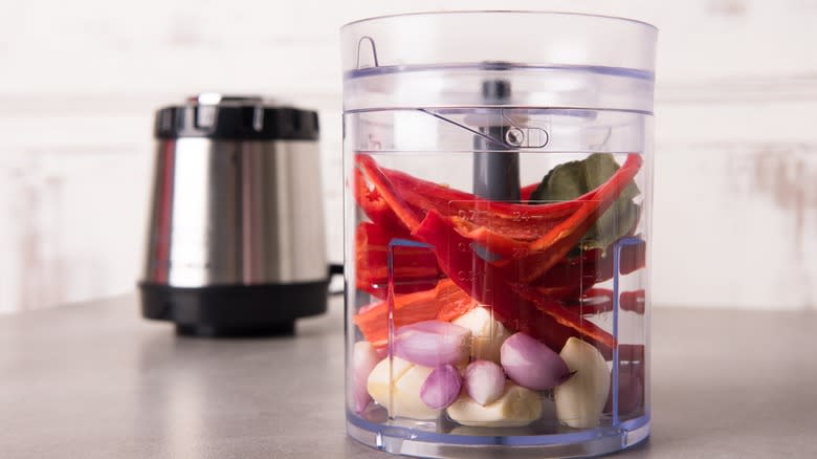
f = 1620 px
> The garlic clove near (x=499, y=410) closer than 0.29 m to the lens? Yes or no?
no
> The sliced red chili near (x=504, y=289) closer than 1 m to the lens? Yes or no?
yes
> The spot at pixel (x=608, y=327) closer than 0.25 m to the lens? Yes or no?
no
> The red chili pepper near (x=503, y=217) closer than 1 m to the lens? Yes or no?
yes
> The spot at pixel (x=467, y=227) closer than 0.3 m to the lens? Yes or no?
no
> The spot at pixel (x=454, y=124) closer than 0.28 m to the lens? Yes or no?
no
